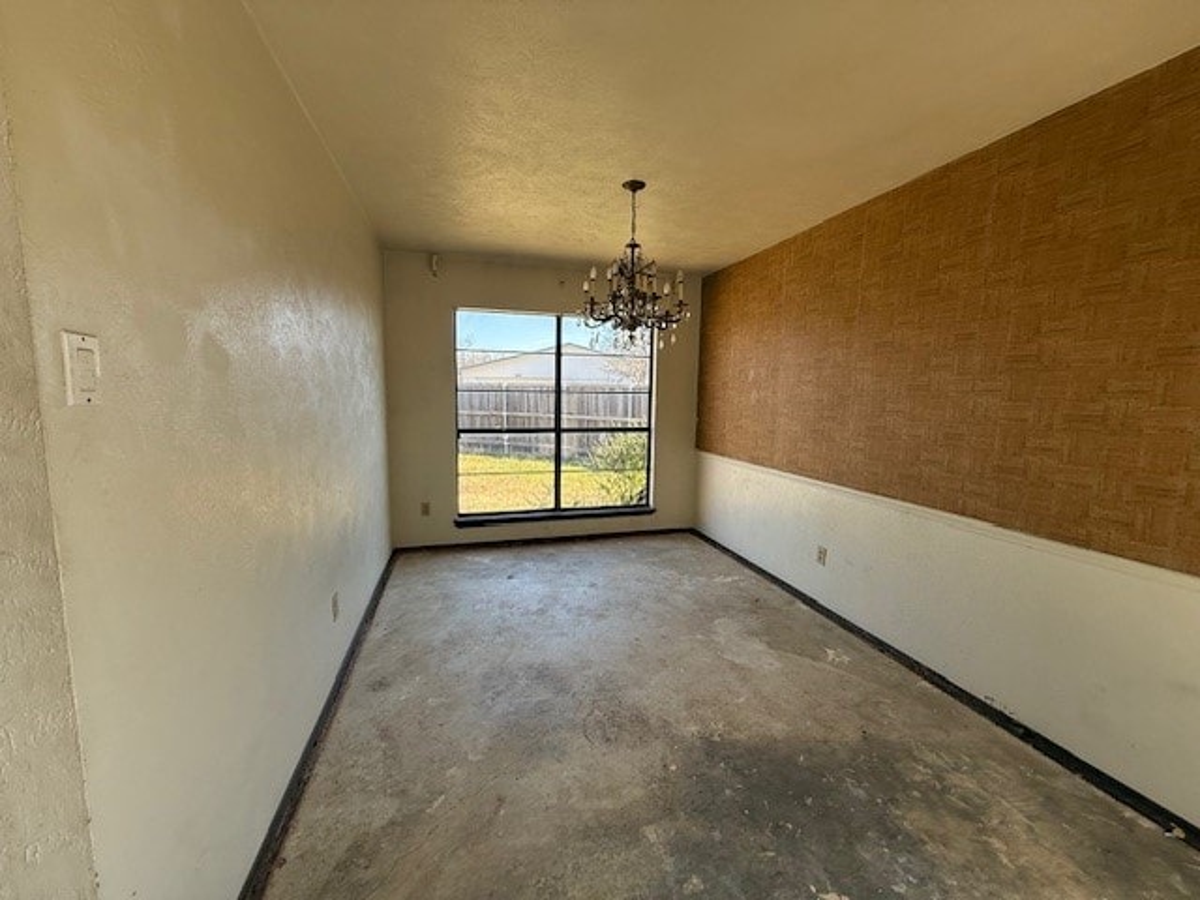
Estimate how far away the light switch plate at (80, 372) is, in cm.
85.2
